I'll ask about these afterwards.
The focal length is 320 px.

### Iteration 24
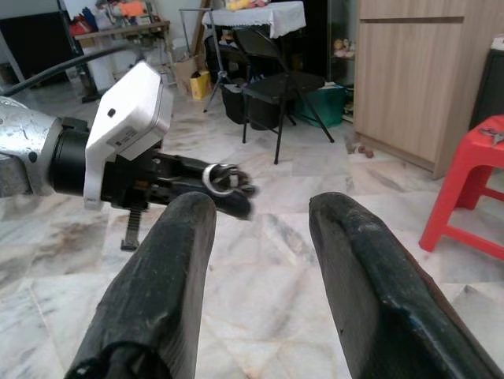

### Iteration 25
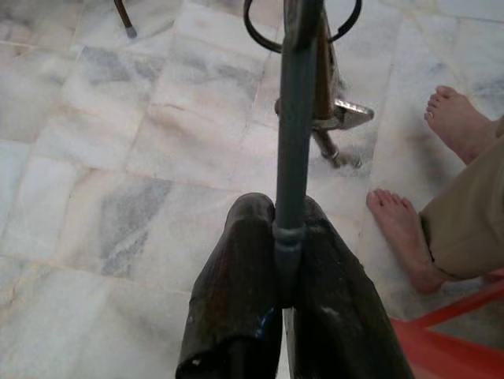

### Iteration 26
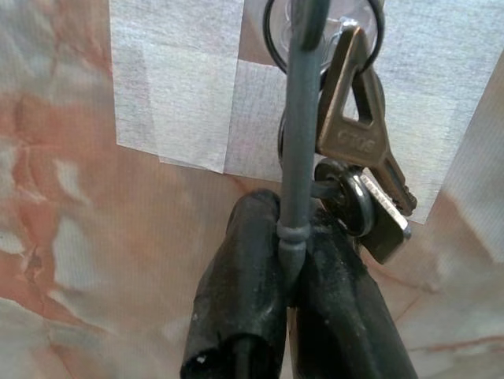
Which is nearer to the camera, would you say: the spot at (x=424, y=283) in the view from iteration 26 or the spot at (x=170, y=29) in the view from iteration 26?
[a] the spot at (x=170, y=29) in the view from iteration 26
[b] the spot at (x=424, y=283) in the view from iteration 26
a

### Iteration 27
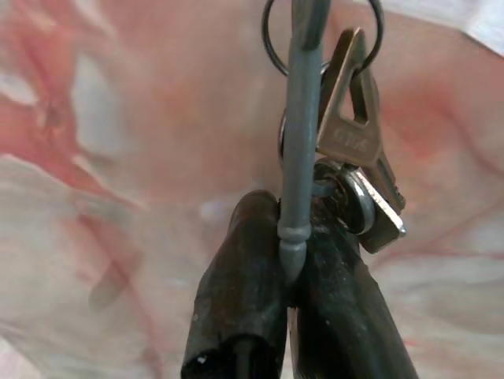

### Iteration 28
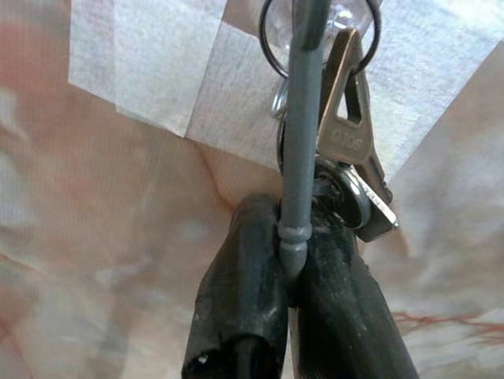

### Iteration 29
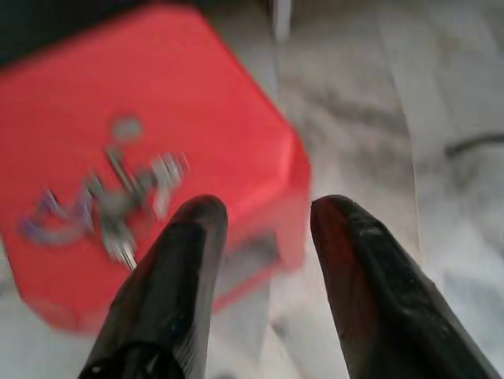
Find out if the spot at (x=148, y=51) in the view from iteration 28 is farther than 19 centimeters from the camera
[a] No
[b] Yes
a
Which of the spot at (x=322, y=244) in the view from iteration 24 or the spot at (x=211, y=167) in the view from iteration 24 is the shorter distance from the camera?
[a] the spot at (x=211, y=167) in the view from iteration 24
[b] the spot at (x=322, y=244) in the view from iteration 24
b
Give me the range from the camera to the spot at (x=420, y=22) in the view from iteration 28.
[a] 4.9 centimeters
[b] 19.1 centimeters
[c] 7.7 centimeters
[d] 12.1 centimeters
c
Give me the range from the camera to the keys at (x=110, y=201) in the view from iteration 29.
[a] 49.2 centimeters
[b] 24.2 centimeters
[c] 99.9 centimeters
b
